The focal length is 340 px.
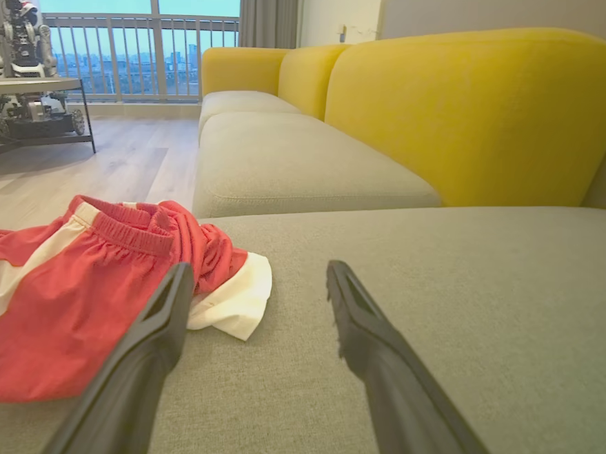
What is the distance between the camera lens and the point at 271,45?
138.24 inches

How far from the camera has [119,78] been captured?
351.2 centimetres

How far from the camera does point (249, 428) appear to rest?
0.691 feet

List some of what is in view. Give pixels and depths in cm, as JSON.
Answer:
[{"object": "low table", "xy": [2, 89], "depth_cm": 148.7}, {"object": "garment", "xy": [72, 304], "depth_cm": 20.2}]

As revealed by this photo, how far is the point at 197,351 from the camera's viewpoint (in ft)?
0.841

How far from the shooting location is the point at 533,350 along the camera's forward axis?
0.299 m

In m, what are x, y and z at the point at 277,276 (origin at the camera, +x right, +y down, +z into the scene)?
(-0.027, 0.052, 0.354)

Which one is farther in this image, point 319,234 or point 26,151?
point 26,151

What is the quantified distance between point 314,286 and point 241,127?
993 millimetres

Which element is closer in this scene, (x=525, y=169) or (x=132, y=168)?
(x=525, y=169)

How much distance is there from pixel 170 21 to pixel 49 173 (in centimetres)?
253.1

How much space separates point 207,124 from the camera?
1.447 metres

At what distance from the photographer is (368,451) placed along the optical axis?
21.0 cm

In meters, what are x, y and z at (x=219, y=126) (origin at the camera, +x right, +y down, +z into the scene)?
(-0.321, -0.387, 1.283)

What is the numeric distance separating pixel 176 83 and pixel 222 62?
1.278m

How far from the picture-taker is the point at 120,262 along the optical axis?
0.769 ft

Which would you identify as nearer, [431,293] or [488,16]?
[431,293]

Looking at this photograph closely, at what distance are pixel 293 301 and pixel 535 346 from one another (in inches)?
8.23
